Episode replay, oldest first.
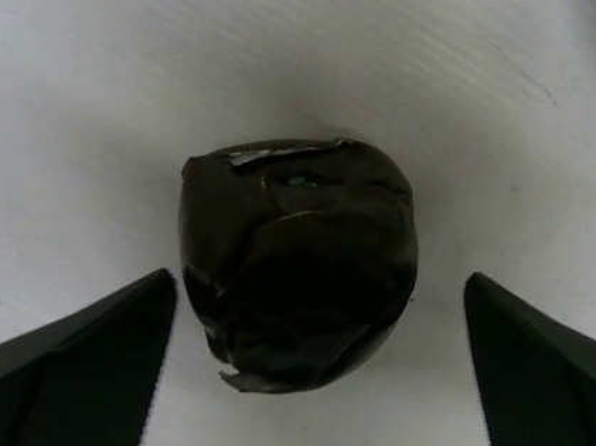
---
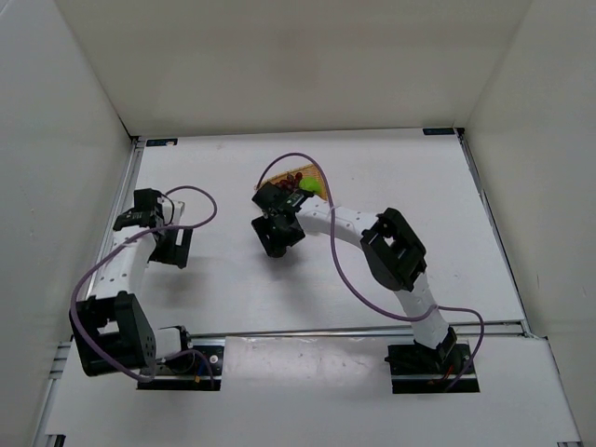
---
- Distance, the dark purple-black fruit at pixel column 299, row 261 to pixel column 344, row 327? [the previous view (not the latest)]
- 1.9 centimetres
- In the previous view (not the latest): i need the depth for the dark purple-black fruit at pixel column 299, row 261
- 11.0 centimetres
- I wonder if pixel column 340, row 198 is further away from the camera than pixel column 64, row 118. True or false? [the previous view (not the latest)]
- False
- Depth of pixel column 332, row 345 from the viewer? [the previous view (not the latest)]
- 11.8 centimetres
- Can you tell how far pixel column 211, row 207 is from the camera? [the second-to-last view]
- 11.5 centimetres
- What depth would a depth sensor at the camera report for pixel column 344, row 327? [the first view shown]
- 11.7 centimetres
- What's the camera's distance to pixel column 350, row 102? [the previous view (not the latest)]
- 13.8 centimetres
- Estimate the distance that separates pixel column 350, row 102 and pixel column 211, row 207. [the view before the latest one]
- 4.7 centimetres
